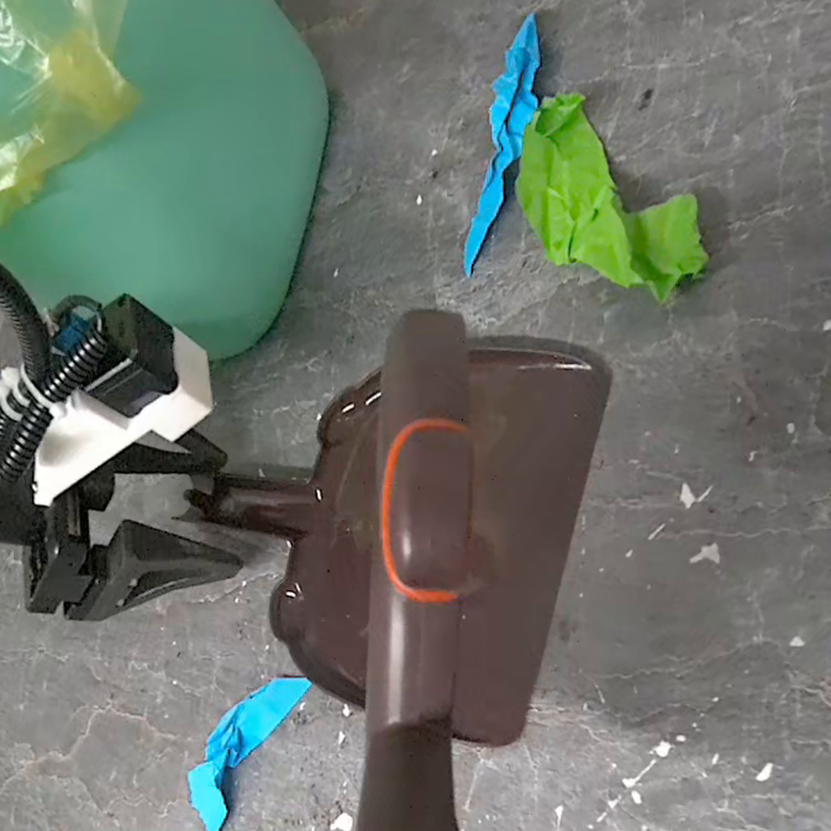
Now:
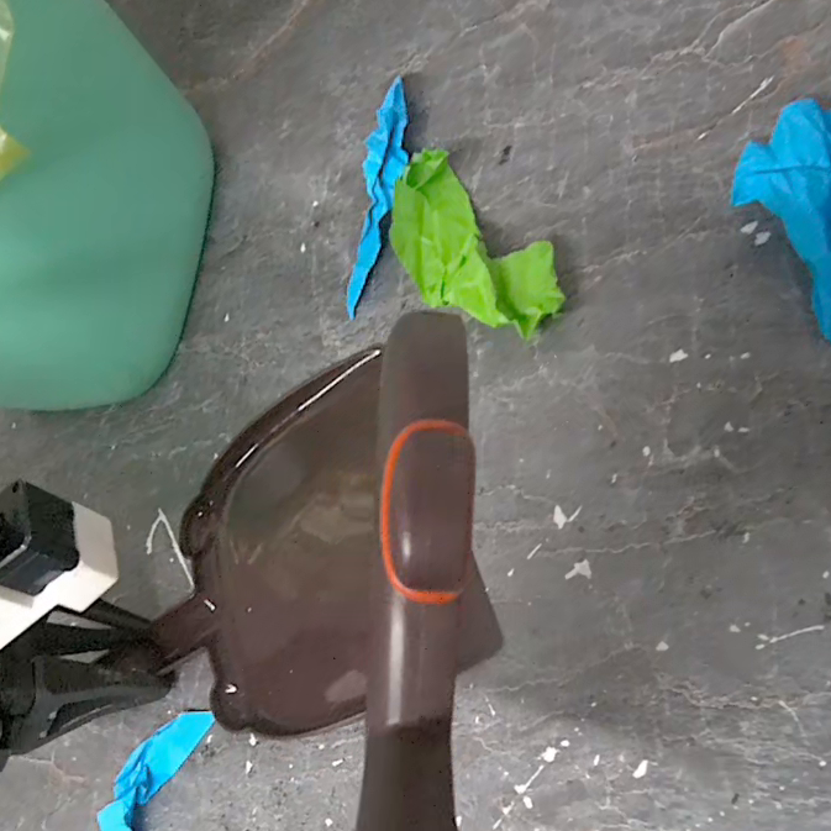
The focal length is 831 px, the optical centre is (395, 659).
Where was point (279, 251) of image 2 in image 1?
[394, 203]
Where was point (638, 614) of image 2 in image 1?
[771, 605]
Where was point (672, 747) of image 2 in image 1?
[802, 752]
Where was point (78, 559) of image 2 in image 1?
moved
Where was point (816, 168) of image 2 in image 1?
out of view
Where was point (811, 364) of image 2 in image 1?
out of view
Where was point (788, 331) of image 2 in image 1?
out of view
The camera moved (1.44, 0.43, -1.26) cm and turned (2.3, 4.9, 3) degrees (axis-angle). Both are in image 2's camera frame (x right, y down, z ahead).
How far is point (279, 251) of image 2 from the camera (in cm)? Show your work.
In image 1: (394, 203)
Lens distortion: small, but non-square pixels can throw off triangulation
Estimated depth ~ 46.7 cm
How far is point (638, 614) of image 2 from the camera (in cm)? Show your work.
In image 1: (771, 605)
Lens distortion: small
Without the rotation = (771, 605) rotated by (-2.3, -4.9, -3) degrees = (685, 623)
Disparity in x = 685 - 638 = 47 px
Pixels from centre = 685 - 395 = 290 px
Depth = (focal length * move right - pixels from centre * move ahead) / disparity = (831 * 1.44 - 290 * (-1.26)) / 47 = (1196.64 - (-365.4)) / 47 = 1562.04 / 47 = 33.2 cm
